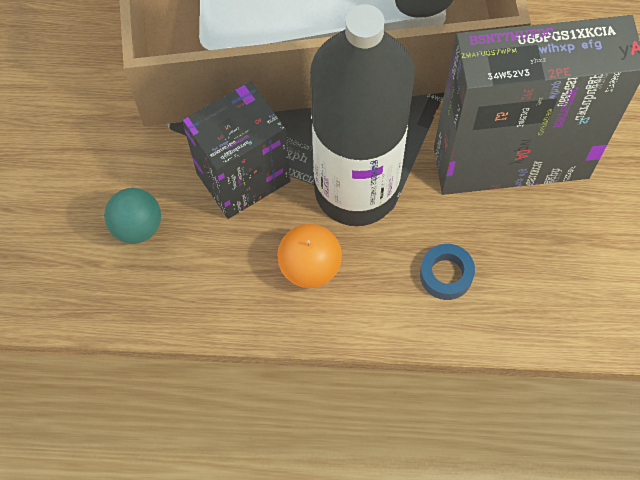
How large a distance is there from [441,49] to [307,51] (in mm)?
137

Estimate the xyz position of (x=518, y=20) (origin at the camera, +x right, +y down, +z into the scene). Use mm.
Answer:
(195, -216, 1053)

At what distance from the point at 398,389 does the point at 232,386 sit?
0.259 meters

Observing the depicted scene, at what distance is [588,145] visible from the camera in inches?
41.08

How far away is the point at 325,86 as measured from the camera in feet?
2.902

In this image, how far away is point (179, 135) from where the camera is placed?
3.755ft

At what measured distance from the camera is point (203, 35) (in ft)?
3.710

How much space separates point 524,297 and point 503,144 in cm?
16.1

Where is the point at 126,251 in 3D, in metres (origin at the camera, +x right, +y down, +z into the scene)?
(-0.198, 0.012, 1.096)

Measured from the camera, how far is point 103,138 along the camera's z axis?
1.144 meters

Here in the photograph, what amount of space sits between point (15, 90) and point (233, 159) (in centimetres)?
31.3

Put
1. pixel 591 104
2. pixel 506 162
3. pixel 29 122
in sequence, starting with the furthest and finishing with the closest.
pixel 29 122, pixel 506 162, pixel 591 104

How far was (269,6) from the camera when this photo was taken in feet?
3.825

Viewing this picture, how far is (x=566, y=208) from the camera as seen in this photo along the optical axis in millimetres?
1109

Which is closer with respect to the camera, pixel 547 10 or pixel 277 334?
pixel 277 334

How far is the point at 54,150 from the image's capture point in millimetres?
1139

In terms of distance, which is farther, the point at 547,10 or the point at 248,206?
the point at 547,10

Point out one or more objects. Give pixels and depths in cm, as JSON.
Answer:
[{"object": "box", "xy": [238, 149], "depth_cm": 100.4}]
